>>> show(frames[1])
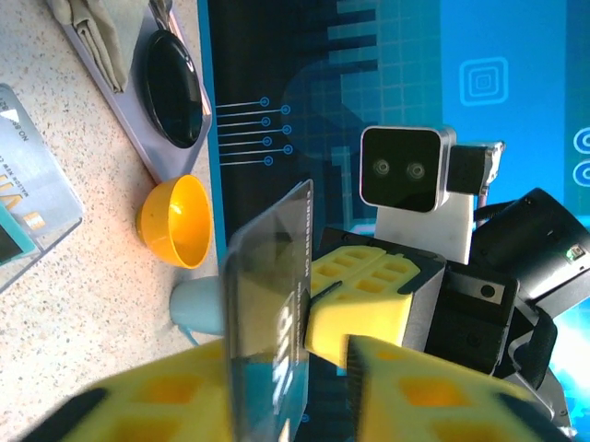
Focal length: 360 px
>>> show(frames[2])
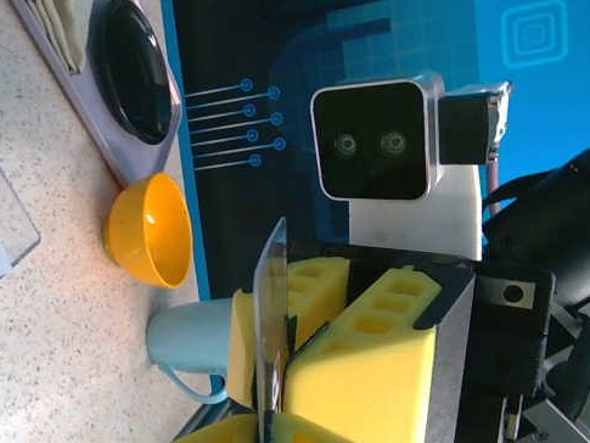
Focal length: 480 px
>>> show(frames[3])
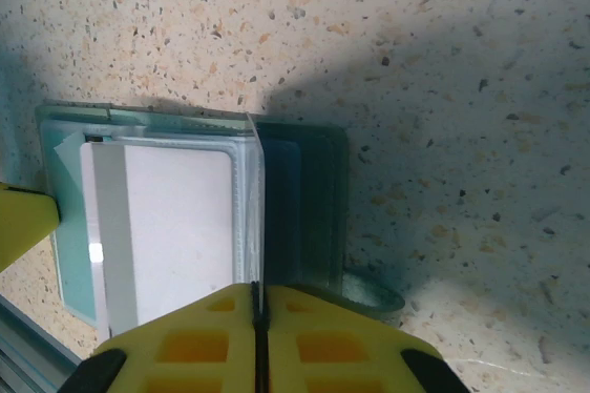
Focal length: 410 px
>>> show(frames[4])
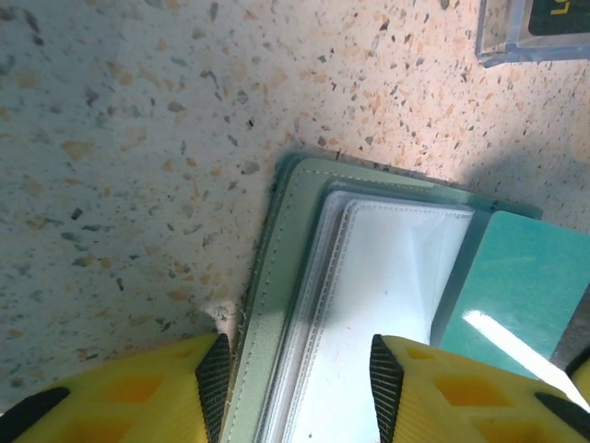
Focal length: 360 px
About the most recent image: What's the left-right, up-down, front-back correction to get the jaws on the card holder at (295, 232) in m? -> That's 0.001 metres to the left, 0.029 metres up and 0.012 metres forward.
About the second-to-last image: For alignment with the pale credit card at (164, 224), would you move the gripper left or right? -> Left, I think.
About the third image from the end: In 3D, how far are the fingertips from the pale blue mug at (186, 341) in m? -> My estimate: 0.410 metres.
